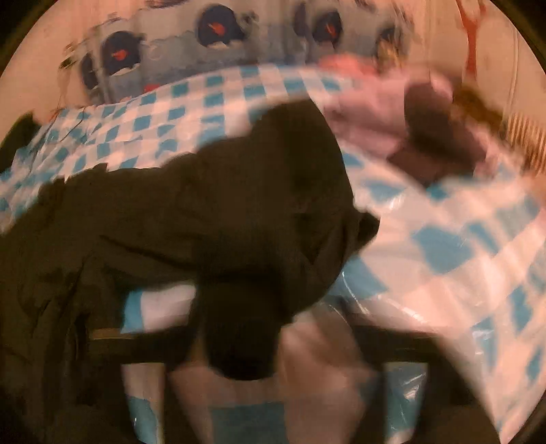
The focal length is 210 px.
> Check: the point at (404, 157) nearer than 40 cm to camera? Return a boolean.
True
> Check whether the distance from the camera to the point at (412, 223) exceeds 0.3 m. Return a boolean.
False
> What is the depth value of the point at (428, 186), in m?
Roughly 0.273 m.
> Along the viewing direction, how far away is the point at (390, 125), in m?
It's roughly 0.296 m from the lens.
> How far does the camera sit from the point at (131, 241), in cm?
Close to 15.5 cm.
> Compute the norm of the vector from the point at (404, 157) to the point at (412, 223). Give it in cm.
The distance is about 14.2 cm.
